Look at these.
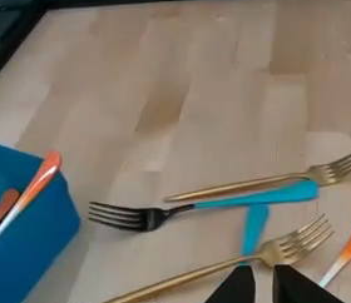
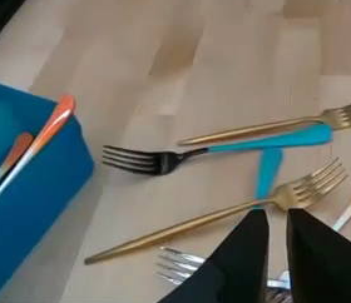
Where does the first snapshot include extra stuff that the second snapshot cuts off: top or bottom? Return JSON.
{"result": "top"}
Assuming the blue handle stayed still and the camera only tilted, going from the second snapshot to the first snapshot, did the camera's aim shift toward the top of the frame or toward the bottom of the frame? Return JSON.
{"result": "toward the top of the frame"}
